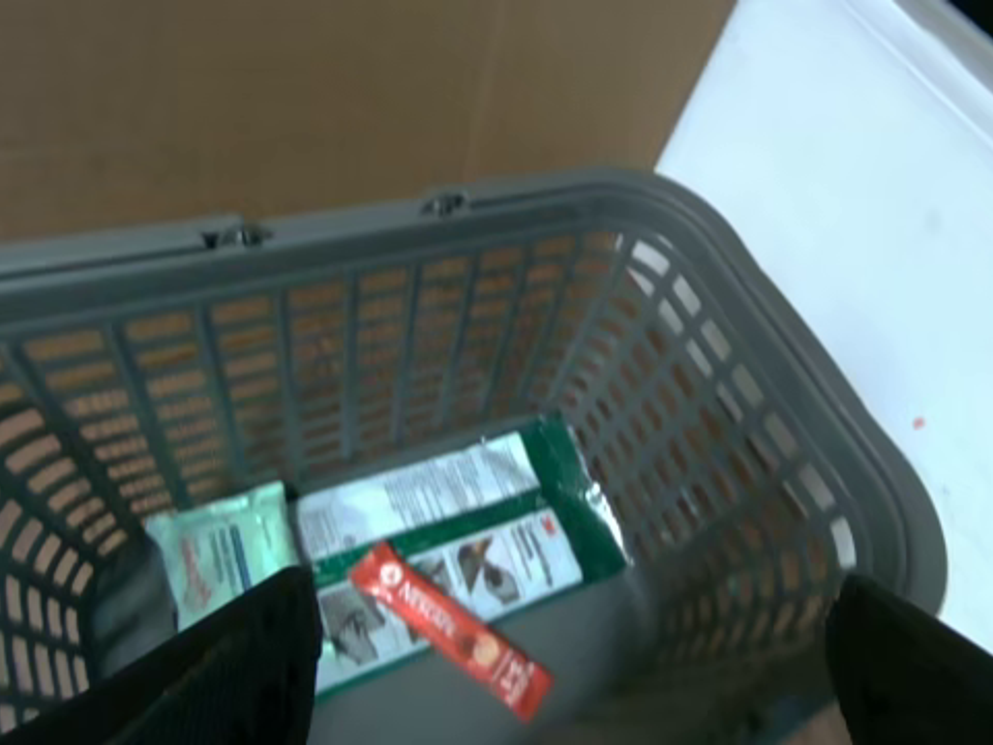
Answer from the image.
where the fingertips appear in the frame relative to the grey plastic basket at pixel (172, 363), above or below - below
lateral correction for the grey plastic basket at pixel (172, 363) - left
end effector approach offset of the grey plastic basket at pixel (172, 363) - 230 mm
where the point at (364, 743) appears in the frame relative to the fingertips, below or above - below
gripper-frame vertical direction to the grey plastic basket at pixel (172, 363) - down
